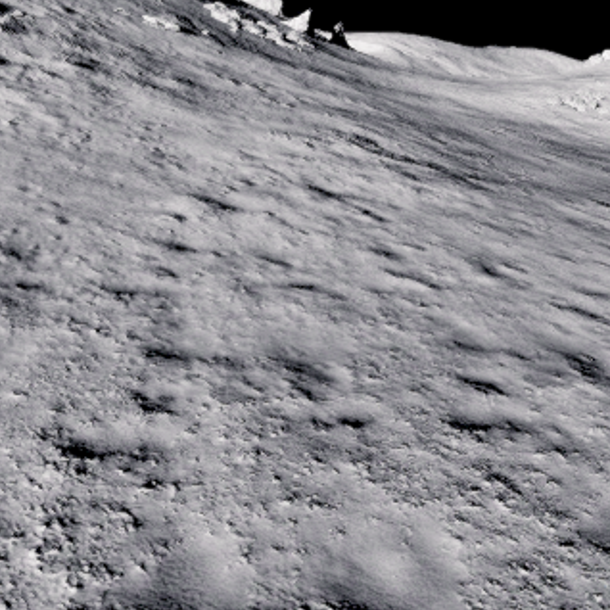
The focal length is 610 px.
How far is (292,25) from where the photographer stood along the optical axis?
207 feet

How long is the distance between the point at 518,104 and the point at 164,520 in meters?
46.6

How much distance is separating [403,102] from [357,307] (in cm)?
3187

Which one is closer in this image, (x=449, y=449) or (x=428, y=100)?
(x=449, y=449)

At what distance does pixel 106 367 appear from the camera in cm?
785

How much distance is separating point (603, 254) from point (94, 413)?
38.5 feet

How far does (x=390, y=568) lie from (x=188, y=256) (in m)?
7.88

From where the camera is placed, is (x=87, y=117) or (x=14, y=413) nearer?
(x=14, y=413)

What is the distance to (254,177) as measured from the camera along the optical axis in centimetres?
1704

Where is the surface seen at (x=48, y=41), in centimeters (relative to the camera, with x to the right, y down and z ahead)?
(-1045, -1070, 2942)

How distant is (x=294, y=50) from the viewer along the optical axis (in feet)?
160

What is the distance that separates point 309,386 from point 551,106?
4484 centimetres

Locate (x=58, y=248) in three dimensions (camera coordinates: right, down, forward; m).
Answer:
(-4.15, -0.86, 11.45)

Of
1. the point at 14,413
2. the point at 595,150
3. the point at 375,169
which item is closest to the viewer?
the point at 14,413

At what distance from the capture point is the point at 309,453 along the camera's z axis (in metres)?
6.30

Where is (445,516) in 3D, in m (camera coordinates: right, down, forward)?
(1.33, 1.99, 5.43)

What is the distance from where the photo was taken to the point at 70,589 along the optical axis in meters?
4.65

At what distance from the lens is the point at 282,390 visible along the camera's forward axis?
750 centimetres

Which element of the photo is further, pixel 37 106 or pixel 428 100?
pixel 428 100

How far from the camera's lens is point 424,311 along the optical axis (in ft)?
32.7

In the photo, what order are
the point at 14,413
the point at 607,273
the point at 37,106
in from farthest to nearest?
the point at 37,106 → the point at 607,273 → the point at 14,413

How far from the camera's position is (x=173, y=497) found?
5.64m

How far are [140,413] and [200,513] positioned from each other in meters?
1.83
